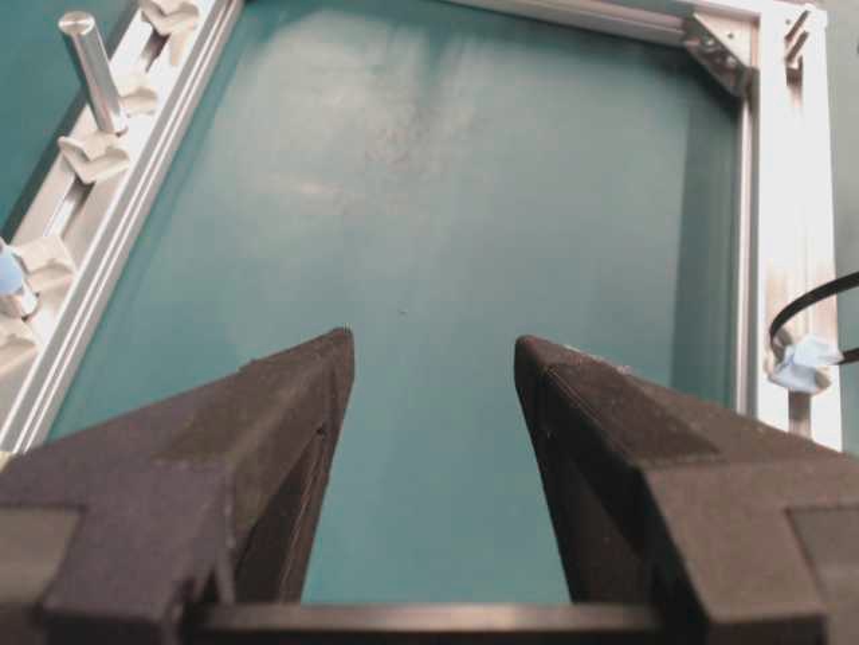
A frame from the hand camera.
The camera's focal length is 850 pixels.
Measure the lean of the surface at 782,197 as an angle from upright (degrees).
84
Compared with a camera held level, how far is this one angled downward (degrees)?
61
